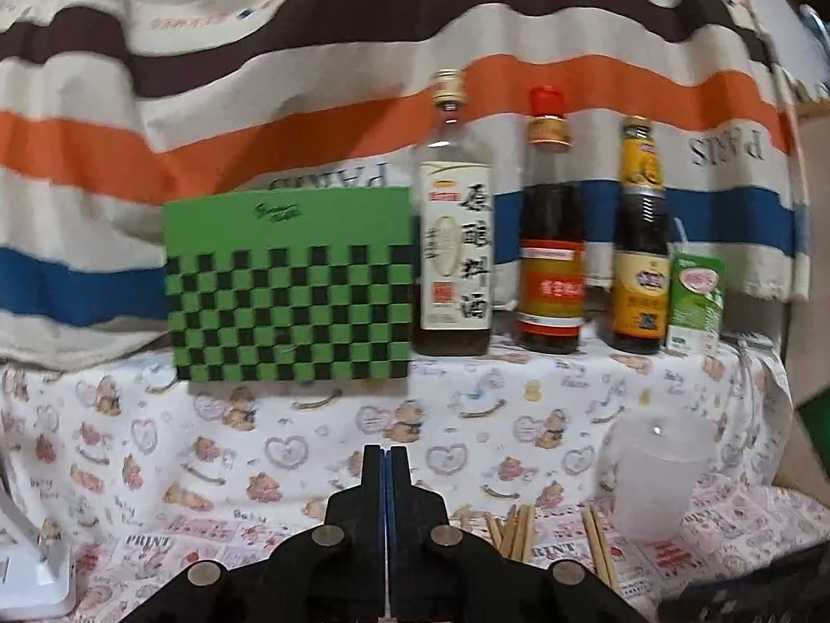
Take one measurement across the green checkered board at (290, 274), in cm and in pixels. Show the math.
Real size ≈ 13.2 cm
Opposite edges: (288, 188), (293, 381)
Size in the image = √((293 - 288)² + (381 - 188)²) = 193 px
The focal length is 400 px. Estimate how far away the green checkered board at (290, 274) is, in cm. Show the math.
Depth = focal length · real size / size in the image = 400 · 13.2 / 193 = 27.4 cm
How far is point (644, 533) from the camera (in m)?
0.261
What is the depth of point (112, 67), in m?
0.223
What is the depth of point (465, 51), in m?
0.300
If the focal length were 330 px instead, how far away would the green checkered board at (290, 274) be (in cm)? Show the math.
Depth = focal length · real size / size in the image = 330 · 13.2 / 193 = 22.6 cm
